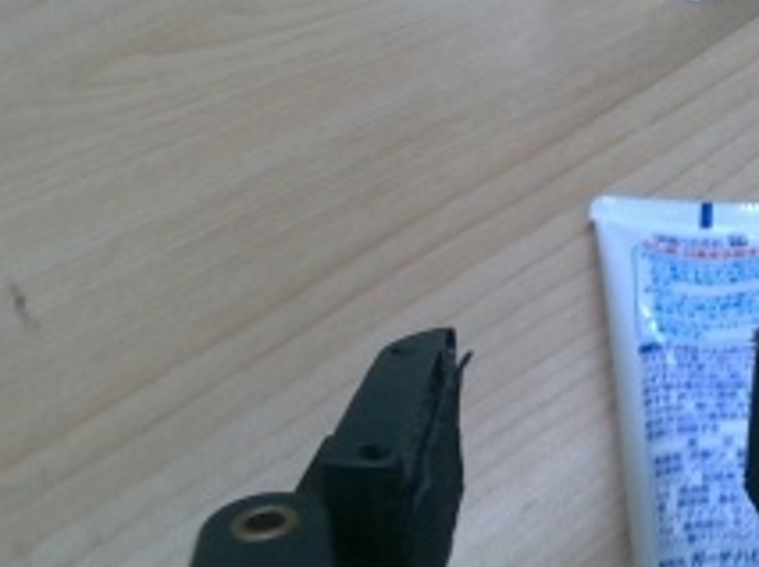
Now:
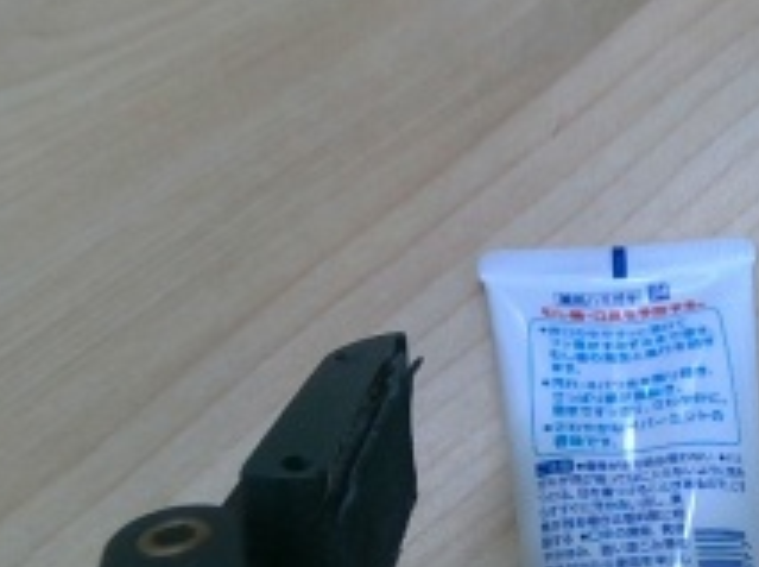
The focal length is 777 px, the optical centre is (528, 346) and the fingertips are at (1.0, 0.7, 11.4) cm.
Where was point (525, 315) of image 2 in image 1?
[629, 245]
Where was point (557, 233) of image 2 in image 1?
[655, 191]
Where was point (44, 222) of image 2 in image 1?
[227, 148]
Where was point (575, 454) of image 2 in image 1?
[672, 339]
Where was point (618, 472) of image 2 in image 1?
[709, 353]
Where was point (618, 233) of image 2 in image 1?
[706, 194]
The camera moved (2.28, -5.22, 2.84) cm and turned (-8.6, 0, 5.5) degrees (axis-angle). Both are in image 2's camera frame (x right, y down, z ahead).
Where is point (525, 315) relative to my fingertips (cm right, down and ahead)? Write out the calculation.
Same point in image 1: (629, 245)
Lens distortion: small
Without the rotation = (629, 245) rotated by (8.6, 0, -5.5) degrees = (616, 114)
Shift in y = 114 - 315 = -201 px
Pixels from centre = 114 - 346 = -232 px
Depth = (focal length × move down - pixels from centre × move ahead) / shift = (777 × (-5.22) - (-232) × 2.84) / (-201) = (-4055.94 - (-658.88)) / (-201) = -3397.06 / (-201) = 16.9 cm
Right of the camera = (x - centre x) × depth / focal length = (525 - 528) × 16.9 / 777 = -0.1 cm
Down from the camera = (y - centre y) × depth / focal length = (315 - 346) × 16.9 / 777 = -0.7 cm
Offset = (right, down, depth) - fingertips = (-0.1, -0.7, 16.9) - (1.0, 0.7, 11.4) = (-1.1, -1.4, 5.5) cm
Would the fingertips close on that exact spot? no
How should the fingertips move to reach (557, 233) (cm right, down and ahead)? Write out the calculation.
Same point in image 1: (655, 191)
Lens distortion: small
Without the rotation = (655, 191) rotated by (8.6, 0, -5.5) degrees = (639, 53)
Shift in y = 53 - 233 = -180 px
Pixels from centre = 53 - 346 = -293 px
Depth = (focal length × move down - pixels from centre × move ahead) / shift = (777 × (-5.22) - (-293) × 2.84) / (-180) = (-4055.94 - (-832.12)) / (-180) = -3223.82 / (-180) = 17.9 cm
Right of the camera = (x - centre x) × depth / focal length = (557 - 528) × 17.9 / 777 = 0.7 cm
Down from the camera = (y - centre y) × depth / focal length = (233 - 346) × 17.9 / 777 = -2.6 cm
Offset = (right, down, depth) - fingertips = (0.7, -2.6, 17.9) - (1.0, 0.7, 11.4) = (-0.3, -3.3, 6.5) cm
Would the fingertips close on that exact spot? no
